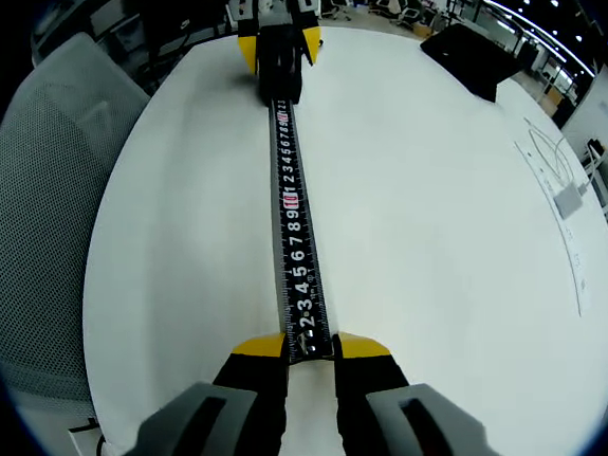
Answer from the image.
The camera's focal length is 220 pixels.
Prompt: Work out how far the point at column 332, row 221 is from the camera's viewpoint. [centimeters] Reply in plain English.
Response: The depth is 15.8 centimeters.

Prompt: Work out how far the point at column 390, row 221 is from the camera's viewpoint. [centimeters] Reply in plain English.
Response: The depth is 15.9 centimeters.

Prompt: Work out how far the point at column 382, row 50 is from the camera's viewpoint. [centimeters] Reply in plain English.
Response: The depth is 32.5 centimeters.

Prompt: Work out how far the point at column 437, row 263 is from the camera's viewpoint. [centimeters] Reply in plain English.
Response: The depth is 14.4 centimeters.

Prompt: Work out how far the point at column 231, row 288 is from the camera's viewpoint. [centimeters] Reply in plain English.
Response: The depth is 13.7 centimeters.

Prompt: Work out how far the point at column 171, row 383 is from the camera's viewpoint. [centimeters] Reply in plain English.
Response: The depth is 10.5 centimeters.

Prompt: Estimate how far from the lens the point at column 435, row 255 is. [centimeters] Reply in plain English.
Response: Its depth is about 14.7 centimeters.

